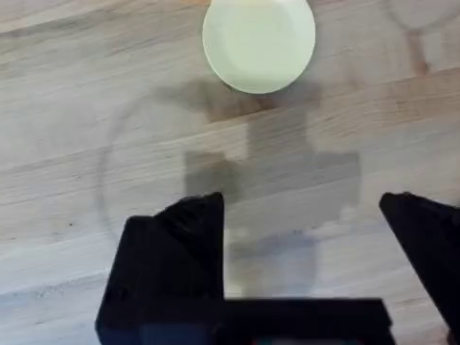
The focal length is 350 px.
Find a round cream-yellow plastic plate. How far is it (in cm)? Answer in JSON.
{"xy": [259, 32], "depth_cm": 35.9}
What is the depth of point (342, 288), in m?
0.402
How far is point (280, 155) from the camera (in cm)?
38.0
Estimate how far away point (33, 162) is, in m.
0.381
